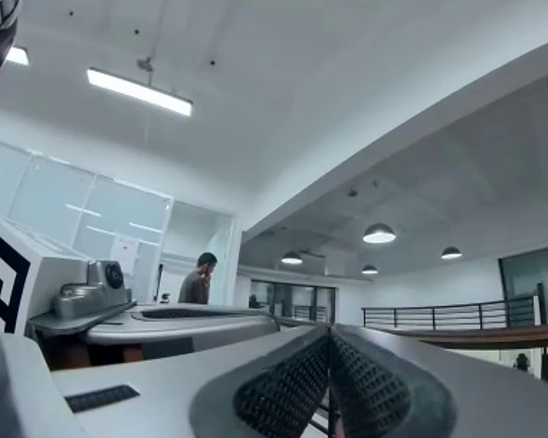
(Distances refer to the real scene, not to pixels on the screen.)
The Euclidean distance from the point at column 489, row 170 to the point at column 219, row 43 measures 18.5 ft.
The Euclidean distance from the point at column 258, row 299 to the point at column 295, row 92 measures 21.1 ft.
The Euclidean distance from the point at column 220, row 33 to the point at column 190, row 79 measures 3.2 ft.
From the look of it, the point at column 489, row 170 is 10.4 ft from the camera.
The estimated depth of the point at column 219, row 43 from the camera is 8.5 ft.
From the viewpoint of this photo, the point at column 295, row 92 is 10.2 ft away.
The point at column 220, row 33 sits 8.0 ft from the camera.
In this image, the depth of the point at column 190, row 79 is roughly 10.4 ft.
